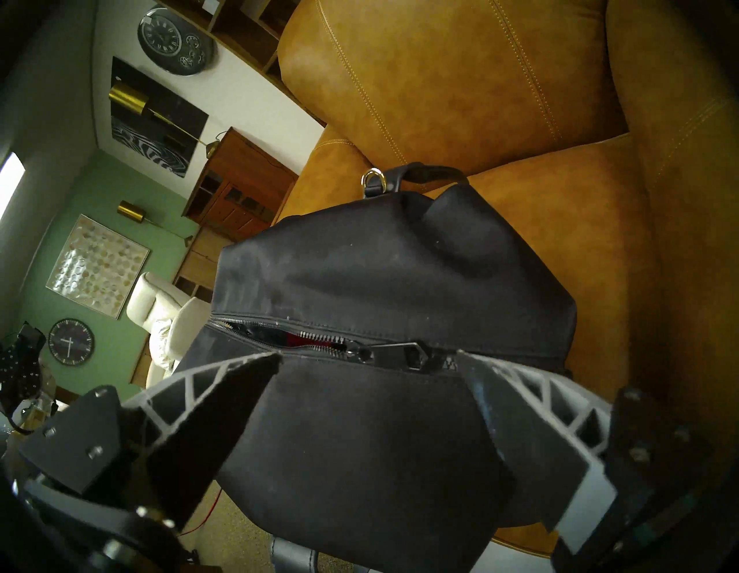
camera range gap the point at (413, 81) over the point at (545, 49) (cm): 13.5
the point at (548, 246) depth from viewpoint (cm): 31.8
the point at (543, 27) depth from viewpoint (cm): 29.5
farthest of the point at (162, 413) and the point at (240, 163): point at (240, 163)
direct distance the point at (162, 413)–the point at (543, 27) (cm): 53.3
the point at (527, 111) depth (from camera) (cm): 38.9
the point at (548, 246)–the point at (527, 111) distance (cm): 23.2
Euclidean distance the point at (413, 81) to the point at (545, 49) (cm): 21.7
